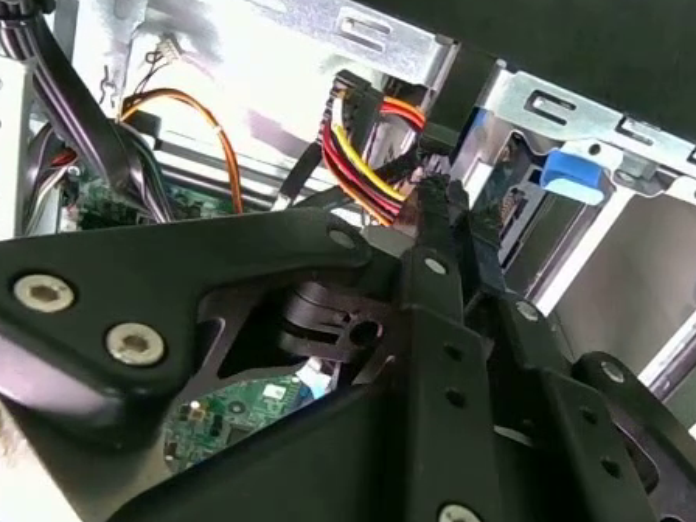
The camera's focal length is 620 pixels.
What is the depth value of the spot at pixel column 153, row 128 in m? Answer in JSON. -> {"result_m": 0.322}
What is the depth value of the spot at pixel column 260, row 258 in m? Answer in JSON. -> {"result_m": 0.097}
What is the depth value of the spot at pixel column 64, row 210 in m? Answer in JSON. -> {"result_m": 0.333}
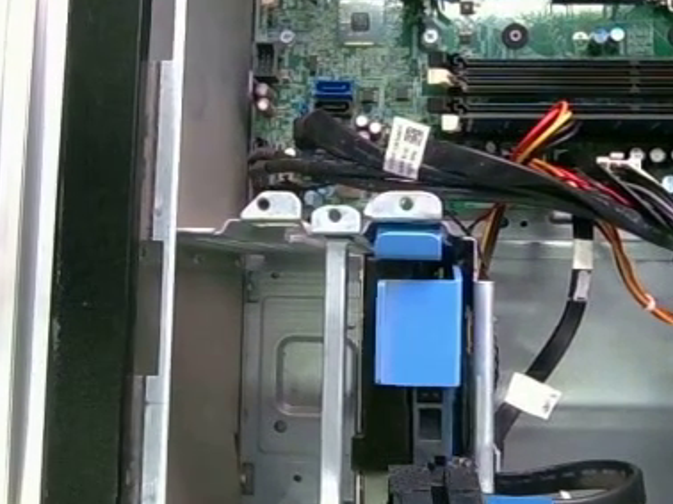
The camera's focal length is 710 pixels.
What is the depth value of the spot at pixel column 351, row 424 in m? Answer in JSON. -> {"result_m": 0.181}
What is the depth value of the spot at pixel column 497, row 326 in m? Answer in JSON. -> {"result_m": 0.322}
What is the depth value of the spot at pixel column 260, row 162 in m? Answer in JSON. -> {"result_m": 0.293}
